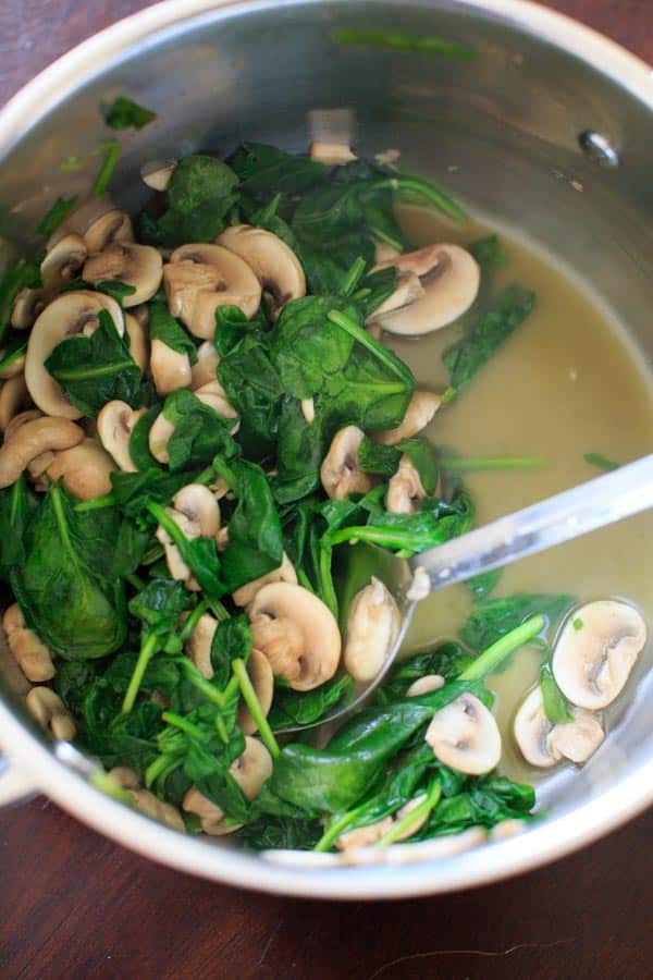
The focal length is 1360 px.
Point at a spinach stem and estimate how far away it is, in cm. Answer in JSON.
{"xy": [255, 707], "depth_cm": 44.0}
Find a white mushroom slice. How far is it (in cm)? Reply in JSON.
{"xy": [57, 331], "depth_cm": 46.3}
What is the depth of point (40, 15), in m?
0.473
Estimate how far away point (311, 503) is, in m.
0.477
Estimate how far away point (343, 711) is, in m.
0.466
